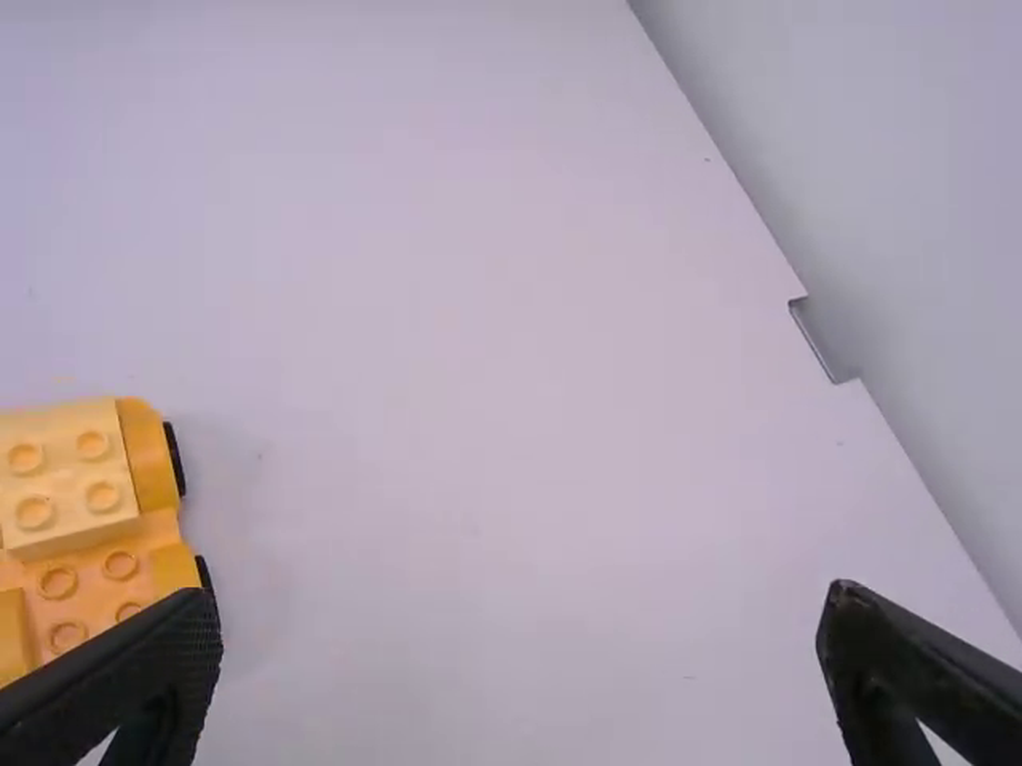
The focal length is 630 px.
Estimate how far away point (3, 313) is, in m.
0.225
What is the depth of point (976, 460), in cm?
39.5
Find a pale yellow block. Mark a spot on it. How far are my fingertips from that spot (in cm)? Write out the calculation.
Where the fingertips would meet: at (517, 620), depth ≈ 9.5 cm
Pale yellow block: at (66, 474), depth ≈ 17.7 cm
Forward = object depth - fingertip depth = 17.7 - 9.5 = 8.2 cm
Right of the fingertips ≈ -12.8 cm
Down from the fingertips ≈ -1.1 cm
Total distance = √(forward² + right² + down²) = √(8.2² + (-12.8)² + (-1.1)²) = 15.2 cm
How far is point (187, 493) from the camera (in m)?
0.224
